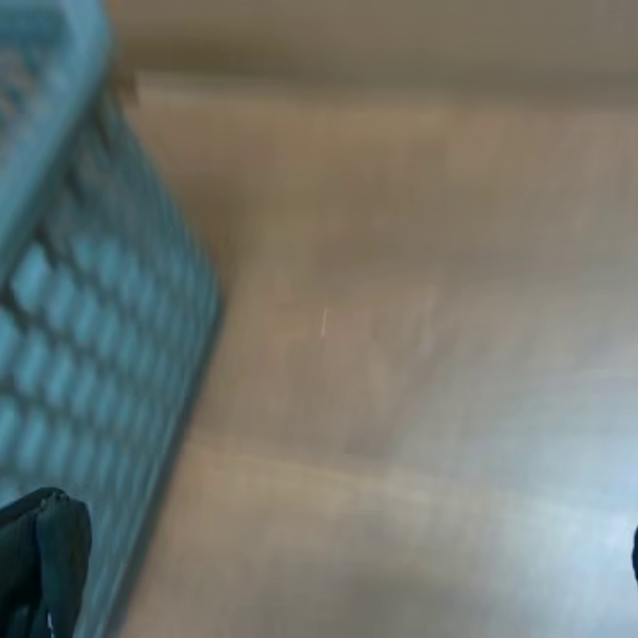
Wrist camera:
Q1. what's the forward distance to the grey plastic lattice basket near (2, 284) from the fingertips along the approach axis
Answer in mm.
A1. ~169 mm

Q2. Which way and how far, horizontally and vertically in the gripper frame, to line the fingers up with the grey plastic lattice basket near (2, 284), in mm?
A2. left: 160 mm and down: 28 mm

